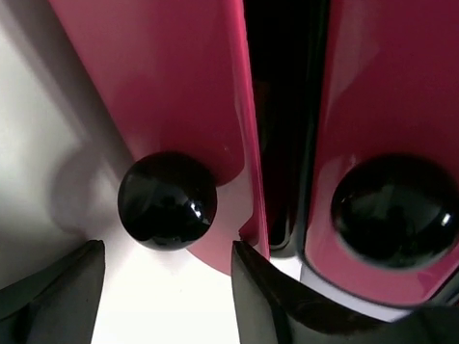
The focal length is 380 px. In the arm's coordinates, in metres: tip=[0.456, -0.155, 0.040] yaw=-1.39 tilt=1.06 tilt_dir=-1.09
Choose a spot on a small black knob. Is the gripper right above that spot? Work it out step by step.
Small black knob: pixel (168, 192)
Spot straight below the gripper: (113, 227)
Offset right in the picture ≈ -0.020 m (measured in the arm's xy plane; from this camera angle, the point appears right of the landing spot)
Offset up in the picture ≈ 0.043 m
Picture right, in the arm's axes = (cos(yaw), sin(yaw)) = (cos(-1.39), sin(-1.39)) = (0.180, -0.984)
Picture up, in the arm's axes = (-sin(yaw), cos(yaw)) = (0.984, 0.180)
Move = offset right × picture right + offset up × picture up = -0.020 × (0.180, -0.984) + 0.043 × (0.984, 0.180) = (0.039, 0.027) m
Goal = tip + move = (0.456, -0.155) + (0.039, 0.027) = (0.495, -0.128) m
Length of the move = √(0.039² + 0.027²) = 0.047 m
Lined up (within 0.02 m)? 0.047 ≥ 0.02, so no
